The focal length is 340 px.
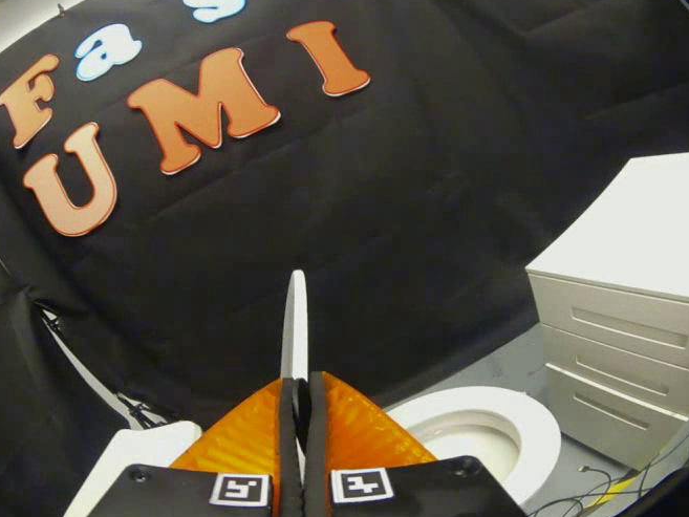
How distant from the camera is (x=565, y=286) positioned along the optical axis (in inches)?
19.24

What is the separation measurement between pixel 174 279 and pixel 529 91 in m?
1.459

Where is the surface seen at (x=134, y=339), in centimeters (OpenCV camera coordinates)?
(-72.4, 33.9, 101.6)

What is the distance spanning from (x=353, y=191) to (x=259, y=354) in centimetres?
68.5

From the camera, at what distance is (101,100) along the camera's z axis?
2.513 ft

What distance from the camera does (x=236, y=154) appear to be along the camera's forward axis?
0.929 metres

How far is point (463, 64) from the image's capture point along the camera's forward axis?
102.9 cm

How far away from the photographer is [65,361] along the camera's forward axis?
911mm

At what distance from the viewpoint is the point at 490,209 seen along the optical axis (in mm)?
1178

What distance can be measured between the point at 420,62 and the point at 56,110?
4.125 ft

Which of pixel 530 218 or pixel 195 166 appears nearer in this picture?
pixel 195 166

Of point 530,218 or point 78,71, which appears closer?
point 78,71

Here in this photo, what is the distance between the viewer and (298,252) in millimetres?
1032

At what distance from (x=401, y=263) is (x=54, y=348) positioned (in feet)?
4.270

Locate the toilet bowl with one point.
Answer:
[544,444]

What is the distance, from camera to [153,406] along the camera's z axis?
3.561ft

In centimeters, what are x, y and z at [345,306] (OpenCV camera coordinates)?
(0.6, 18.0, 110.9)

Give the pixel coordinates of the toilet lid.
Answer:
(296, 328)
